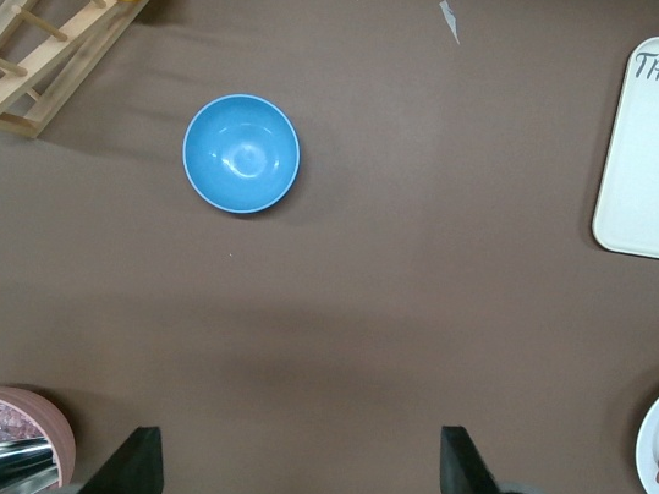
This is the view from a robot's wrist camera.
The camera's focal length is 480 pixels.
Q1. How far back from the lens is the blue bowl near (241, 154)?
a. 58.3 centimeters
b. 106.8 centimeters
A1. a

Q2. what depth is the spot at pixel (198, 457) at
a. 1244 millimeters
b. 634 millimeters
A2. b

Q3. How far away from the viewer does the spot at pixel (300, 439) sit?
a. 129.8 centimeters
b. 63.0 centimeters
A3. b

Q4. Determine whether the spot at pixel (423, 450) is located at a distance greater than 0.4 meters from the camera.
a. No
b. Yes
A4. b

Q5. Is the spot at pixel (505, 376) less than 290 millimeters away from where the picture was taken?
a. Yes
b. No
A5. b

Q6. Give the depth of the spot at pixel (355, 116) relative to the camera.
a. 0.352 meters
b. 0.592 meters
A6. b

